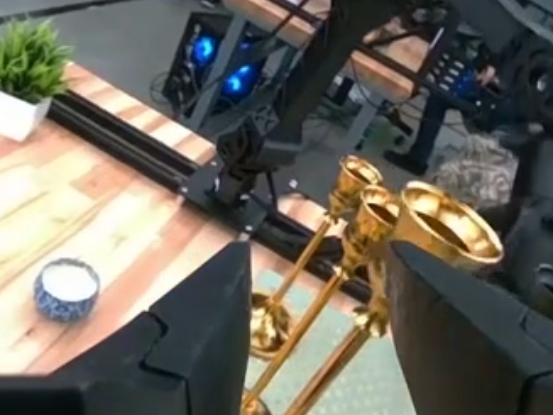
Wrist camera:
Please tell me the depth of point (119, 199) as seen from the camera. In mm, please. 785 mm
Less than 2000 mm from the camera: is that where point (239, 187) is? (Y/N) Y
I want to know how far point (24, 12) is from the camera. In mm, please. 3437 mm
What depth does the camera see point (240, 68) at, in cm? 261.4 cm
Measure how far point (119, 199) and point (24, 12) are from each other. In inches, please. 127.9 in
